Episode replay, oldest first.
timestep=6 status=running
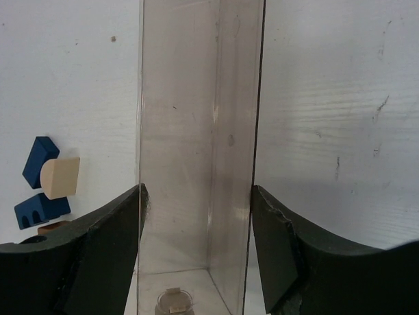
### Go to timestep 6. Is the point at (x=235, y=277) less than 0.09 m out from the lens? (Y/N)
N

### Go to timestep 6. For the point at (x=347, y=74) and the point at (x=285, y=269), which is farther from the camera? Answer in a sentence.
The point at (x=347, y=74) is more distant.

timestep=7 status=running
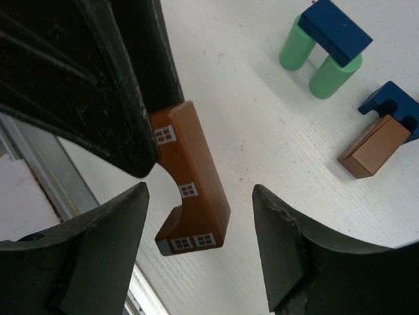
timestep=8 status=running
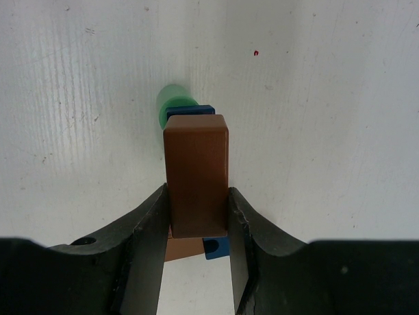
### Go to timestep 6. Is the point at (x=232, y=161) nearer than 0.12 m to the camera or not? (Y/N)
N

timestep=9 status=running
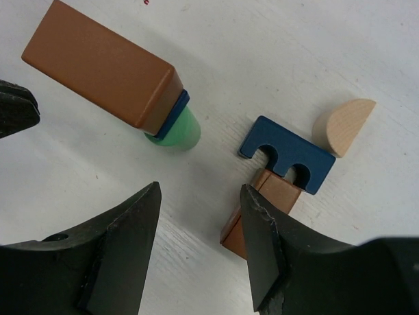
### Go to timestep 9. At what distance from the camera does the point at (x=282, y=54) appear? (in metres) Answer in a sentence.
That's 0.211 m.

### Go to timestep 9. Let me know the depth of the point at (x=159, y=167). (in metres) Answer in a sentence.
That's 0.213 m.

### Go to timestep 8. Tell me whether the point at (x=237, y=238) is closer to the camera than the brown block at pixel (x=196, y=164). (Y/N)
Y

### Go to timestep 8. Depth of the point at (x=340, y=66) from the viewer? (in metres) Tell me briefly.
Roughly 0.248 m.

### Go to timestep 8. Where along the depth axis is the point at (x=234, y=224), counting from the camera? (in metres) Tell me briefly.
About 0.104 m.

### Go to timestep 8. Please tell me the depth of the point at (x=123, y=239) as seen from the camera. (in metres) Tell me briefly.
Approximately 0.074 m.

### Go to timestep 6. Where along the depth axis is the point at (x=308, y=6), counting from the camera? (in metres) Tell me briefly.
Roughly 0.173 m from the viewpoint.

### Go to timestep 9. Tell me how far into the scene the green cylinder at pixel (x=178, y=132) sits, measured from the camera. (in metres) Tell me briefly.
About 0.151 m.

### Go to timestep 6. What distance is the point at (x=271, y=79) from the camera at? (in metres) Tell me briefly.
Somewhere near 0.188 m.

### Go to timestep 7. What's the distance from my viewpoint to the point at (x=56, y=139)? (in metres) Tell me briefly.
Roughly 0.298 m.

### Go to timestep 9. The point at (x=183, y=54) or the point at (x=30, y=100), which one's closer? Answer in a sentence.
The point at (x=30, y=100) is nearer the lens.

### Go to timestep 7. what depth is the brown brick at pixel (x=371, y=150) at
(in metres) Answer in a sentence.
Its depth is about 0.255 m.

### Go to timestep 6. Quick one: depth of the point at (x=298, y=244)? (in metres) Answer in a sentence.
It's about 0.074 m away.

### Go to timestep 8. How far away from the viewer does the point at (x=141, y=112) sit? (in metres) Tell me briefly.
About 0.229 m from the camera.

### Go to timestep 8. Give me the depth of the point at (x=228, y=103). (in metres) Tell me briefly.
About 0.240 m from the camera.

